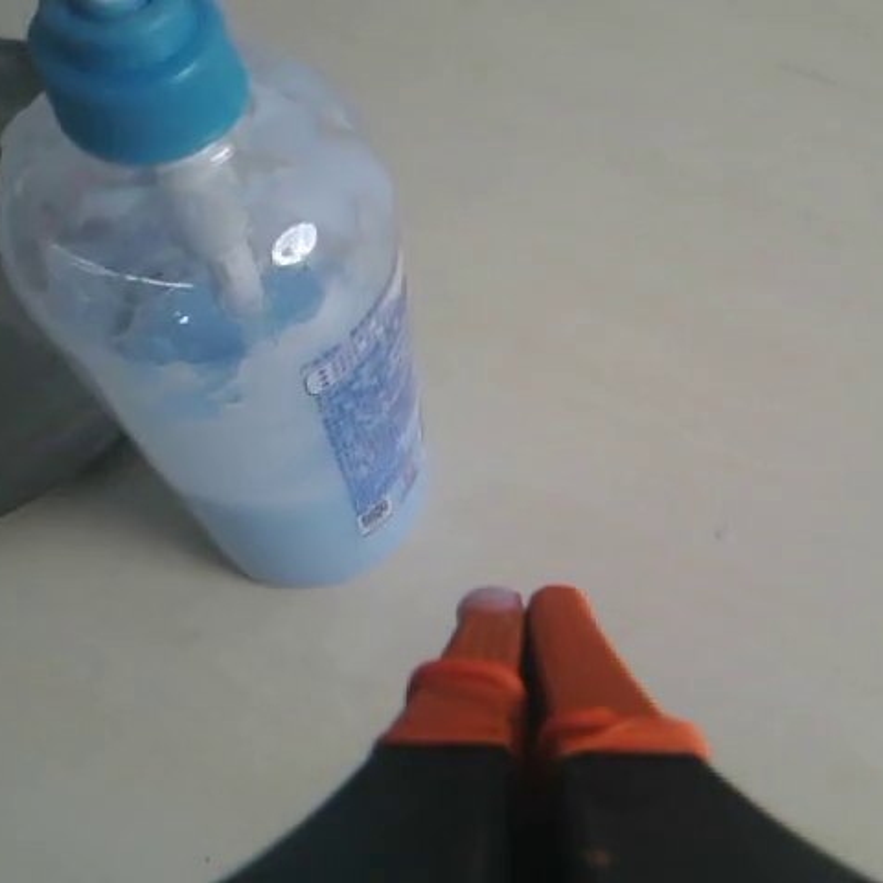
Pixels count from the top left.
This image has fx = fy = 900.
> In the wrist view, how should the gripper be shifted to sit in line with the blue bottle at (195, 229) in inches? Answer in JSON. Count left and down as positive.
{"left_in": 2.5, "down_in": -1.7}
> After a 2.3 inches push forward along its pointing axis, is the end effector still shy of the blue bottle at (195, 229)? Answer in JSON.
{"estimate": true}
